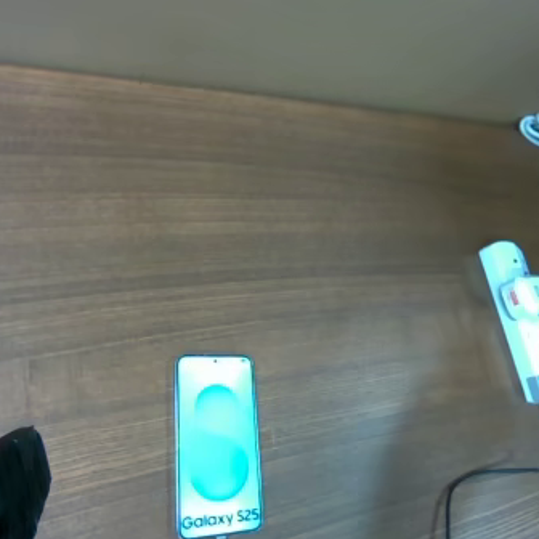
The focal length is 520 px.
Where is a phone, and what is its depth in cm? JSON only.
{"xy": [218, 488], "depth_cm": 42.3}
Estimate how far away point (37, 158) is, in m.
0.46
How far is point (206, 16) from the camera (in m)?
0.49
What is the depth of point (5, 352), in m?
0.40
